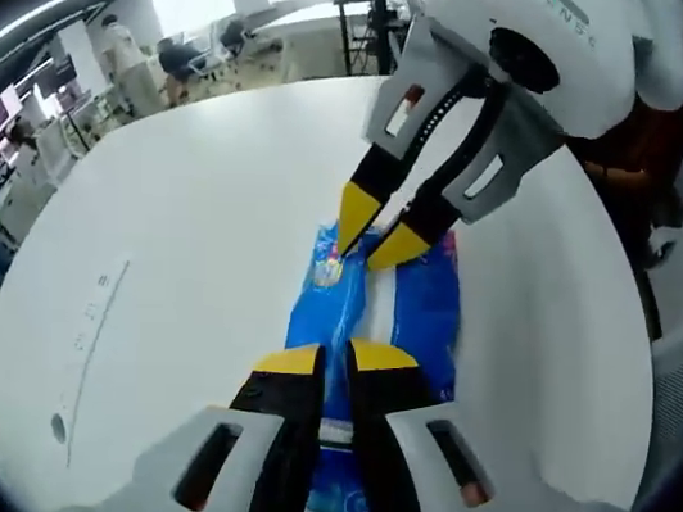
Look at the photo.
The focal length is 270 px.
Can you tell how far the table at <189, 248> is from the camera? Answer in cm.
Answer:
24.9 centimeters
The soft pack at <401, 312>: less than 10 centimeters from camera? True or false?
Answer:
False
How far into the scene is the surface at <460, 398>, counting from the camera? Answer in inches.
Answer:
5.9 inches
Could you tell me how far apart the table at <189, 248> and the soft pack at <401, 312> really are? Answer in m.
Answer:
0.220 meters
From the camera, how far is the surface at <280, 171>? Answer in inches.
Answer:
11.7 inches
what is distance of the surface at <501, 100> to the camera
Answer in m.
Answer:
0.088 meters
